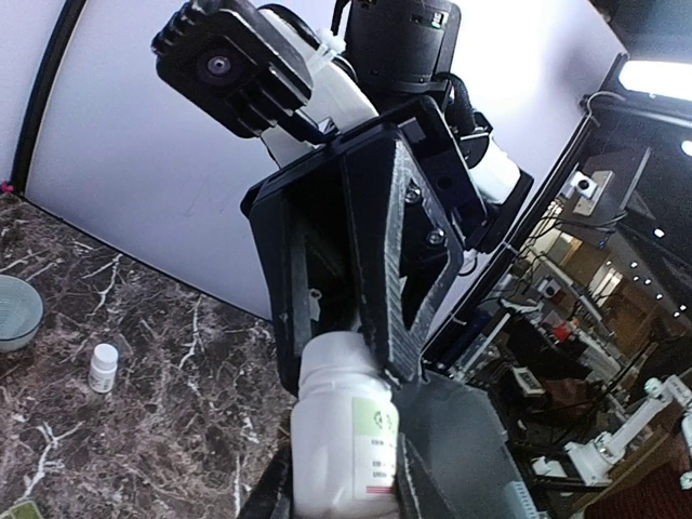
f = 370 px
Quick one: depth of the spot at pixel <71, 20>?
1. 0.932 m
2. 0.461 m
2
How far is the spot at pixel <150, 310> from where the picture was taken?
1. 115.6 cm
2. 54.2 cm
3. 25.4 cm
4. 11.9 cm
2
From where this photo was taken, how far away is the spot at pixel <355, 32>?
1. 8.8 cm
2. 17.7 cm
2
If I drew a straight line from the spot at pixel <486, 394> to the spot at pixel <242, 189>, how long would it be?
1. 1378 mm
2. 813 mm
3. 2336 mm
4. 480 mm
2
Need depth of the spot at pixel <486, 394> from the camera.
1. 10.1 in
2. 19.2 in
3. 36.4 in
3
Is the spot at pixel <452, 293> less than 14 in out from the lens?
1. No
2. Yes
1
